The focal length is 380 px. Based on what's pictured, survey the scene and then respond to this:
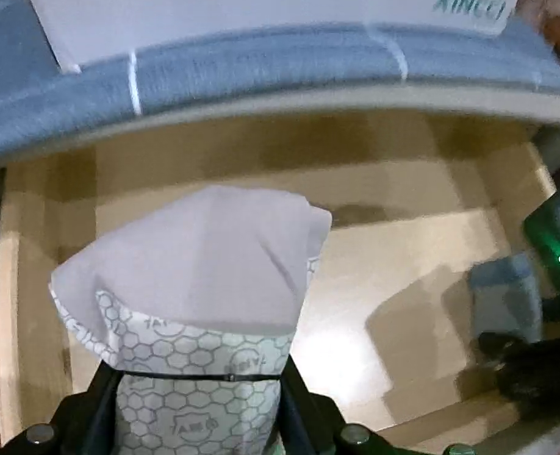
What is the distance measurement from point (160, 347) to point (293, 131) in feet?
0.86

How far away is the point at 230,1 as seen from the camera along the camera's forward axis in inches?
5.94

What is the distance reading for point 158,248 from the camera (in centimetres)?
9.3

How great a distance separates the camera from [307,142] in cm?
31.6

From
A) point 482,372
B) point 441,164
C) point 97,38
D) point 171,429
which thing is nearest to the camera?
point 171,429

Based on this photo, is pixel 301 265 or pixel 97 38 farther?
pixel 97 38

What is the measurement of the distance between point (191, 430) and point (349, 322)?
0.614 feet

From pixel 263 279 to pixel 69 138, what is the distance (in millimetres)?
103

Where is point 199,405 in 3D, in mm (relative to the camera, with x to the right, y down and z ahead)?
(-19, 44, 84)

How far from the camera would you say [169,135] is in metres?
0.30

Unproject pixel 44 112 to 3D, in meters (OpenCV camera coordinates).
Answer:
(-0.093, -0.050, 0.126)

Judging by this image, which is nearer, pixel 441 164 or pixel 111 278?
pixel 111 278

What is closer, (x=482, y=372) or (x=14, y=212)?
(x=14, y=212)

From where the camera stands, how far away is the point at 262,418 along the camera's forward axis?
0.09m

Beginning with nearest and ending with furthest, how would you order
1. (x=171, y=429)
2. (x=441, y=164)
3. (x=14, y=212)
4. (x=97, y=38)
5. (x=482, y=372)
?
(x=171, y=429), (x=97, y=38), (x=14, y=212), (x=482, y=372), (x=441, y=164)

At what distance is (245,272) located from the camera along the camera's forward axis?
0.314ft

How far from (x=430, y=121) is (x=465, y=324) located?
0.20 metres

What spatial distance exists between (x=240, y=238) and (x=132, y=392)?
49mm

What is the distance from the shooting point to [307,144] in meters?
0.32

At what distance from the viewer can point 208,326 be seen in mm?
88

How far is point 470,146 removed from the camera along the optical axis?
0.34 meters

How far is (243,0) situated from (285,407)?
16.6cm

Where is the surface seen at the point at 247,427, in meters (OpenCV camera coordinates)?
(-0.006, 0.052, 0.087)
